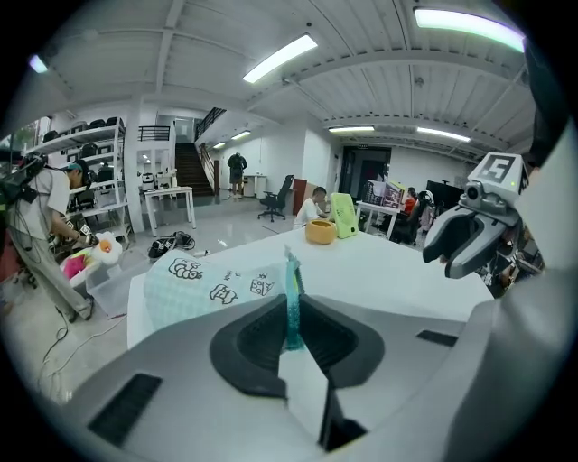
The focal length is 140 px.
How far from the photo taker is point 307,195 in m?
3.602

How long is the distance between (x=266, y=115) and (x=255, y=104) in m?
0.709

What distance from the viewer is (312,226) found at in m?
0.408

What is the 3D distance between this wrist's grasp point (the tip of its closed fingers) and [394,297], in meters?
0.231

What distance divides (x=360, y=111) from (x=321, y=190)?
8.778ft

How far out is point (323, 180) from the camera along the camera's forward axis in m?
4.341

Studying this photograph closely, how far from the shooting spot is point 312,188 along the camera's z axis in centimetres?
368.2

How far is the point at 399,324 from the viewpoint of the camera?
154 millimetres

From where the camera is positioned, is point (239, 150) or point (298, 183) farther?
point (239, 150)

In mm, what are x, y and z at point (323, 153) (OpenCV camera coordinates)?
(1043, -2385, 3925)

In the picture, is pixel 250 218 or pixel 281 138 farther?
pixel 281 138

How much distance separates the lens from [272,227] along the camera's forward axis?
106.38 inches

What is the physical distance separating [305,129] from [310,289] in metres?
3.928

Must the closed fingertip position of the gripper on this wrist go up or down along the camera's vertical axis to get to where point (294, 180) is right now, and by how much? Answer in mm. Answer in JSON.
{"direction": "up", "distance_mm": 1371}

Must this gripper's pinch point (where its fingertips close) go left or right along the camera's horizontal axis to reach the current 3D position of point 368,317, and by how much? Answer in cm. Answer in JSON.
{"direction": "right", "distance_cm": 11.4}

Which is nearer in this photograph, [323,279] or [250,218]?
[323,279]

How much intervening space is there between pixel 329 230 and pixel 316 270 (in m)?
0.152

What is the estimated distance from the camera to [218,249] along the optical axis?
172.1 cm

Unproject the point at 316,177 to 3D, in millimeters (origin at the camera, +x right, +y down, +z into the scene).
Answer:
(790, -1593, 3984)

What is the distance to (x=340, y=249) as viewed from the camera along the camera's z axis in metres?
0.388

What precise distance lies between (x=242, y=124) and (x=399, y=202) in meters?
4.926

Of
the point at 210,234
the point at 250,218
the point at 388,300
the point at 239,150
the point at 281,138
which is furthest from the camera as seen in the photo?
the point at 239,150

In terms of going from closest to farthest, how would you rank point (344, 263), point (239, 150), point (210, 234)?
point (344, 263)
point (210, 234)
point (239, 150)

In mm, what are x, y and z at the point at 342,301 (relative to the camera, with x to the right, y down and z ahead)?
(88, 123, 206)

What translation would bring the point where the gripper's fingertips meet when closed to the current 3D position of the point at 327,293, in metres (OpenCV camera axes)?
(0.057, 0.061, 0.114)

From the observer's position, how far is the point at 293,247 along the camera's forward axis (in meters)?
0.376

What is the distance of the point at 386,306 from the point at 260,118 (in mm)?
4374
